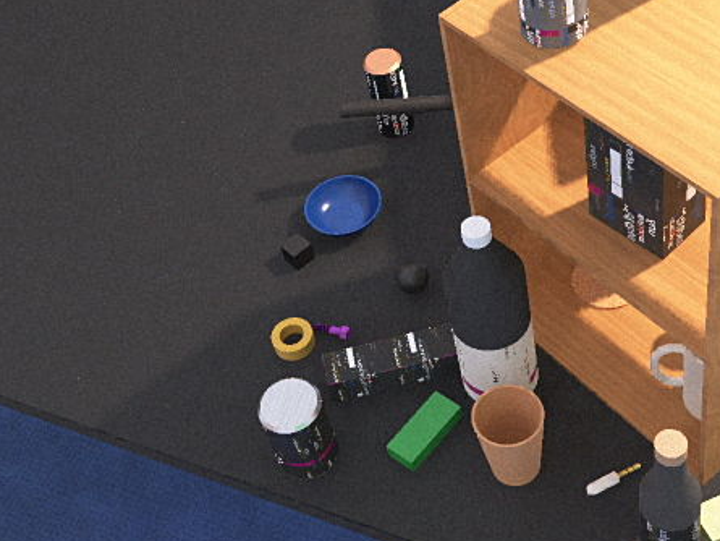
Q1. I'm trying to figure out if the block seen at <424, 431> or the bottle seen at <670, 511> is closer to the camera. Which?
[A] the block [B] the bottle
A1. B

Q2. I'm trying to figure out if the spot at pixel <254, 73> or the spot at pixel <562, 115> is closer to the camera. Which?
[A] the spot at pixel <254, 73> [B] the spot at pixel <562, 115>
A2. B

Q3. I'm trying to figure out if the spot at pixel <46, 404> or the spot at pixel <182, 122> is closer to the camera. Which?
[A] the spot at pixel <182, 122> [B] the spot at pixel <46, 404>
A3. B

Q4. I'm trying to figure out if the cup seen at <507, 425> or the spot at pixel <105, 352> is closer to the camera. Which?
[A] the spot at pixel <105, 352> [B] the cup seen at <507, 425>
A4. B

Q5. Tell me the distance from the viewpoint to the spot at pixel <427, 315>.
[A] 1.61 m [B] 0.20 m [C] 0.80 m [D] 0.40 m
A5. A

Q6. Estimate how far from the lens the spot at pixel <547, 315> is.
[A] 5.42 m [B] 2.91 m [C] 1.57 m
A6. C

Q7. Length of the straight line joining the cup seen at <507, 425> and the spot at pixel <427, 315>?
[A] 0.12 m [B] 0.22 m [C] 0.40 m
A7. B

